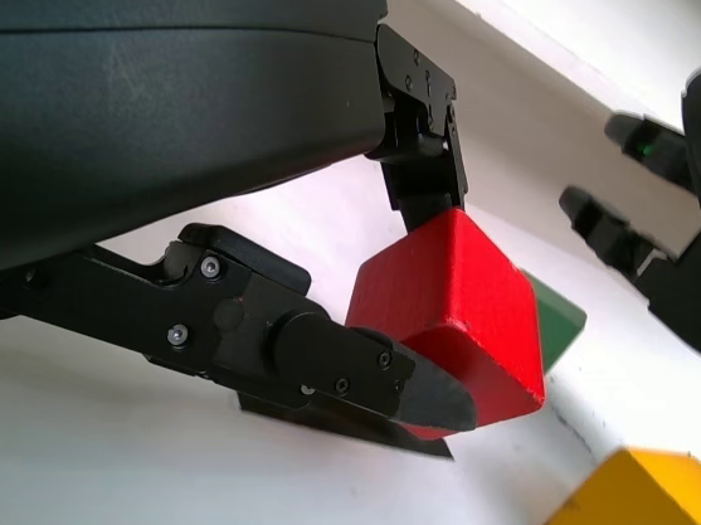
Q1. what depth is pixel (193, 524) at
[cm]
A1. Somewhere near 10.3 centimeters.

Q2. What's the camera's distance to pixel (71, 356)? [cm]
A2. Maybe 12.4 centimeters.

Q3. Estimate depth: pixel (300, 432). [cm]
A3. That's 14.0 centimeters.

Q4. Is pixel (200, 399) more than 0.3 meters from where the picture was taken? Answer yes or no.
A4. no

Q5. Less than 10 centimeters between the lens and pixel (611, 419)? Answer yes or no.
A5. no

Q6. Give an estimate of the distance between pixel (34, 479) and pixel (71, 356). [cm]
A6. Roughly 3.5 centimeters in a straight line.

